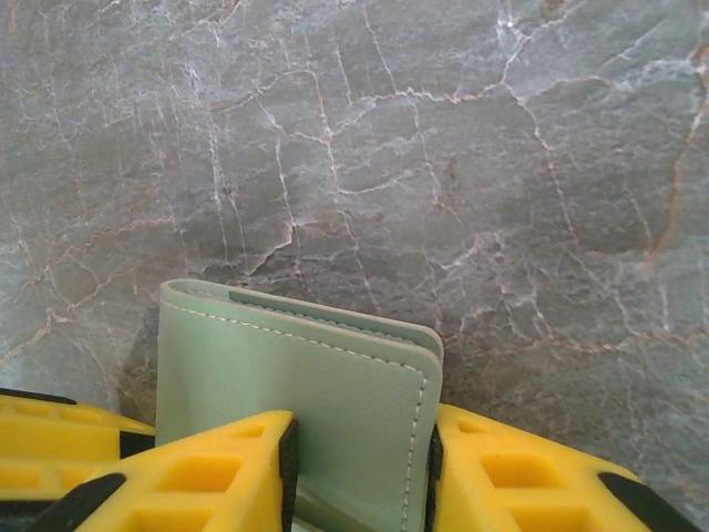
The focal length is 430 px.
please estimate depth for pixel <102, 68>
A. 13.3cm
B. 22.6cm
A
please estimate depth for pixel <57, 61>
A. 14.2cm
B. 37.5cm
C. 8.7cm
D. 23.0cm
A
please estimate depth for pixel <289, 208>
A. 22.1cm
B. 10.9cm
B
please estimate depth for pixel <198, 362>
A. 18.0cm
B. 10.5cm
B
